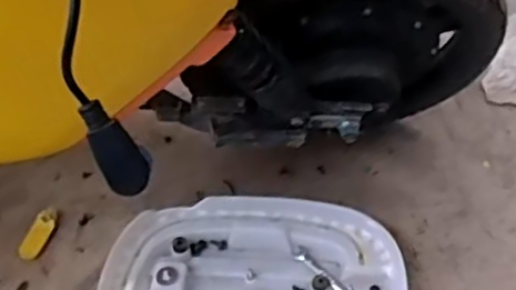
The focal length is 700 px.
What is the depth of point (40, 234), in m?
0.908
